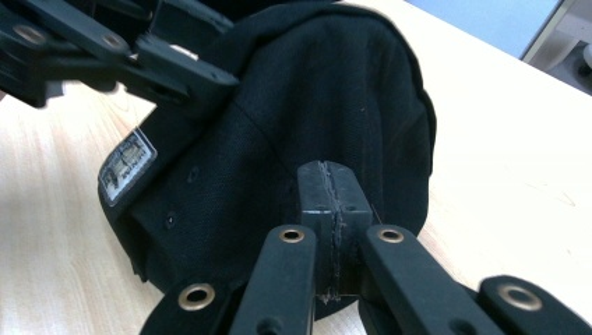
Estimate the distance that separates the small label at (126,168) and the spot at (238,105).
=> 7.4 cm
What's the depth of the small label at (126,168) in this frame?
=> 14.9 cm
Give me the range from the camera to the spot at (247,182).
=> 11.4 cm
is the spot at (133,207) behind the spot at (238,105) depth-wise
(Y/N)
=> Y
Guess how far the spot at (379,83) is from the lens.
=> 14.2 cm
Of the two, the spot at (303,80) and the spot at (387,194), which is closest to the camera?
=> the spot at (303,80)
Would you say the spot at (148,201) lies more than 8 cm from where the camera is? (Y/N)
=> Y
